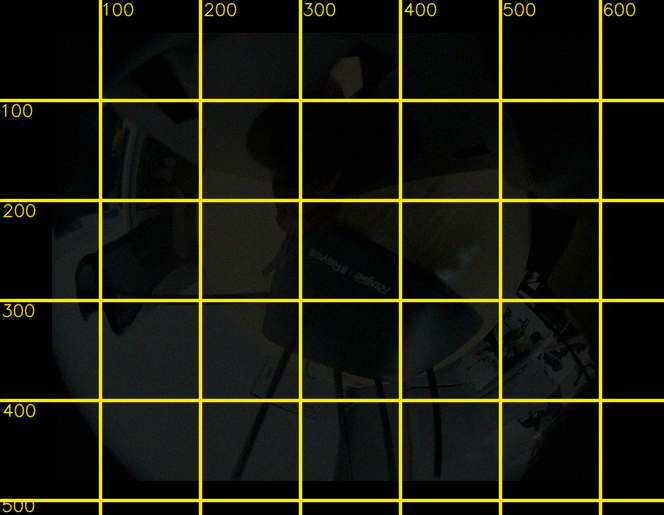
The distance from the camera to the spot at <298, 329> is 13.3 cm.
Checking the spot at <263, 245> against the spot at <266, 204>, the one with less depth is the spot at <266, 204>.
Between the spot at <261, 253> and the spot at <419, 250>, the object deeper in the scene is the spot at <261, 253>.
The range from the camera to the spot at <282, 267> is 11.4 cm.
